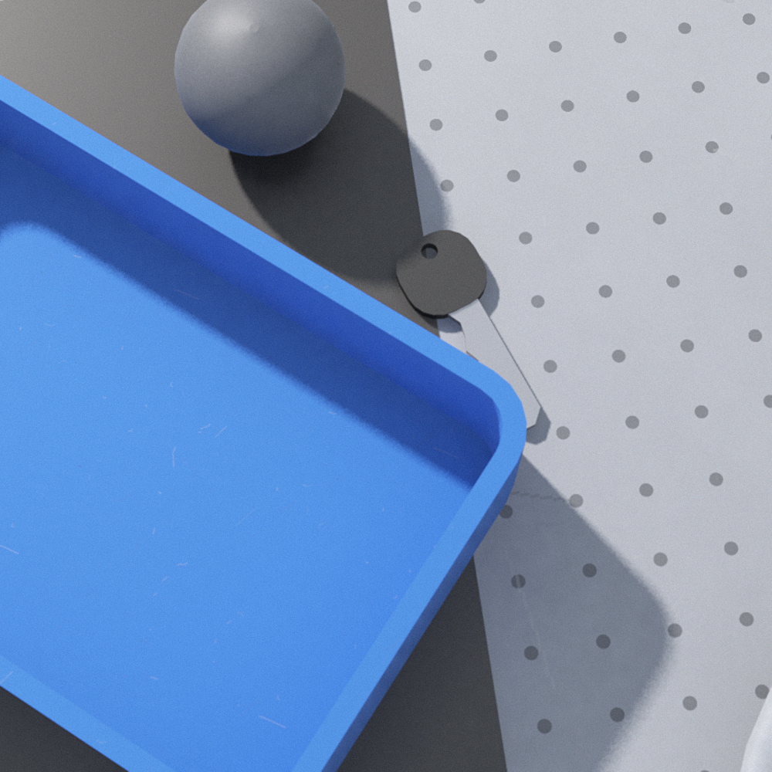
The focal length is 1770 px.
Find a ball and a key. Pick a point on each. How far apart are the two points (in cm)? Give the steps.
Ball: pixel (259, 73), depth ≈ 39.3 cm
Key: pixel (458, 300), depth ≈ 41.4 cm
Offset in the image plane ≈ 6.7 cm
Depth offset = 41.4 - 39.3 = 2.1 cm
Total distance = √(offset in the image plane² + depth offset²) = √(6.7² + 2.1²) = 7.0 cm
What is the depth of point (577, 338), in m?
0.414
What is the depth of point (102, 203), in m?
0.419
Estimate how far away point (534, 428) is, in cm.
40.8
